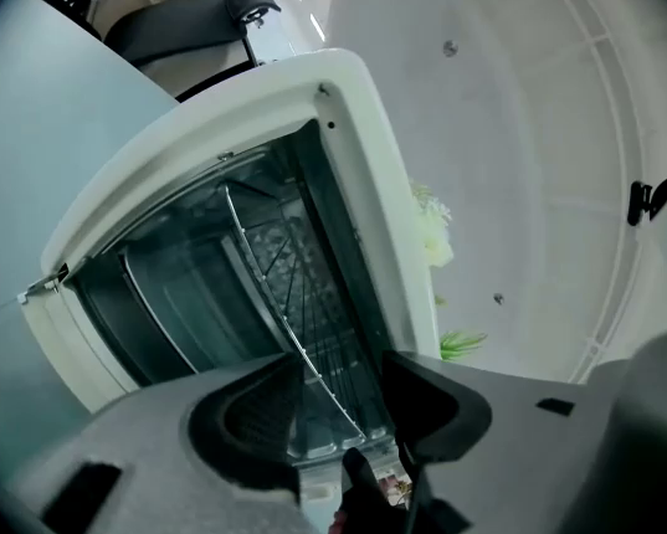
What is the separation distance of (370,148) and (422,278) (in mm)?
62

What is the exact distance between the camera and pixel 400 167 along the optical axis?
0.222 ft

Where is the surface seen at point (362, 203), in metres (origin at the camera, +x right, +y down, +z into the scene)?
(0.012, -0.027, 0.075)

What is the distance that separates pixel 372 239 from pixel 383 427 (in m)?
0.260

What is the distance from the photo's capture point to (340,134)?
6.4 centimetres

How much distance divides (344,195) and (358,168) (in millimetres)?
13

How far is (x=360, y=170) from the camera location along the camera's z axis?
6.8cm

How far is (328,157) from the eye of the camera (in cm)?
7.5

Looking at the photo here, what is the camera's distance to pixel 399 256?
78 mm

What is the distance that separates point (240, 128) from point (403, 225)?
0.259ft

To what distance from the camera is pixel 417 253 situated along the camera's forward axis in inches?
3.12

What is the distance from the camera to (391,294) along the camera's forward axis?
3.51 inches

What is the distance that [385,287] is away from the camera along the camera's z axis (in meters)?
0.089

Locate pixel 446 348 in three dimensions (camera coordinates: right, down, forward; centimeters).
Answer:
(15.9, 11.7, 22.9)
